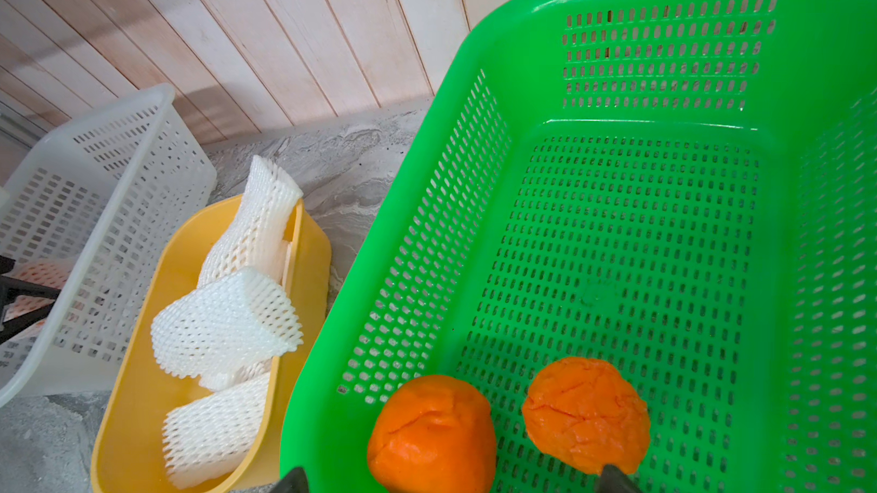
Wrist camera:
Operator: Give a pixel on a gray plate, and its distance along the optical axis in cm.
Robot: The camera can't see the gray plate from here.
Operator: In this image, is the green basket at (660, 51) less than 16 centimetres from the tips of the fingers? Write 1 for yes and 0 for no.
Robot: 0
